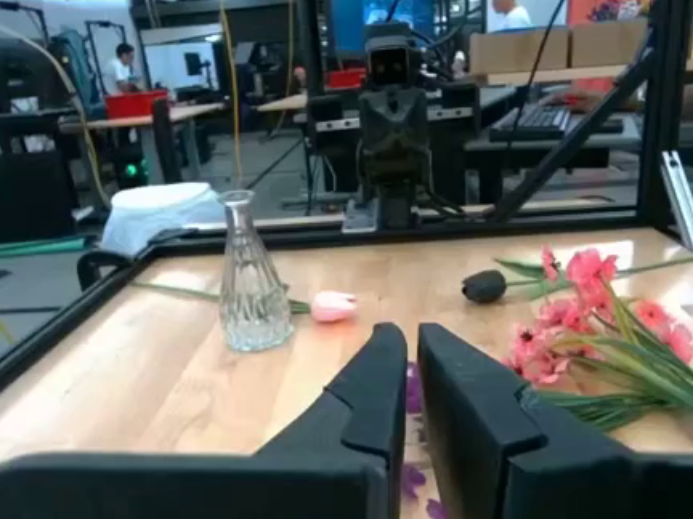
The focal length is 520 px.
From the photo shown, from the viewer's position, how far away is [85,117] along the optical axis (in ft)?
14.057

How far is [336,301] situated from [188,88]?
5.437m

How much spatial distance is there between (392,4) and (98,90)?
4134 millimetres

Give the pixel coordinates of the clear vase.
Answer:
[252, 293]

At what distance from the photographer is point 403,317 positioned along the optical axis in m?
0.528

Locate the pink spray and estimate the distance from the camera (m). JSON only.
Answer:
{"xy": [584, 319], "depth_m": 0.418}

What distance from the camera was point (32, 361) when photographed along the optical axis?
1.662 ft

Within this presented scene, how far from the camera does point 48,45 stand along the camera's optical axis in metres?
4.241

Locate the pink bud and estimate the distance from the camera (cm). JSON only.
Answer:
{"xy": [334, 306], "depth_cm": 52.3}

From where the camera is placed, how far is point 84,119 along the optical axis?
4.120 metres

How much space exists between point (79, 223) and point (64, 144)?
28.02 inches

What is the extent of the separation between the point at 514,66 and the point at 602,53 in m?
0.395

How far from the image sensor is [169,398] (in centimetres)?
43.1

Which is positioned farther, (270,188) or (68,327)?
(270,188)

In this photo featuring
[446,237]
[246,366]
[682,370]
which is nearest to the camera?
[682,370]

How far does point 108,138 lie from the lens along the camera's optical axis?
4.453 meters

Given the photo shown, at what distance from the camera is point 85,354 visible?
516 millimetres

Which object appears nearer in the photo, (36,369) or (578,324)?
(578,324)

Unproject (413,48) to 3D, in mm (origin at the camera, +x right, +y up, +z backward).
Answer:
(74, 233, -573)

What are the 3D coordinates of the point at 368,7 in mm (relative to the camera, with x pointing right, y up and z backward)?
(53, 604, -1245)
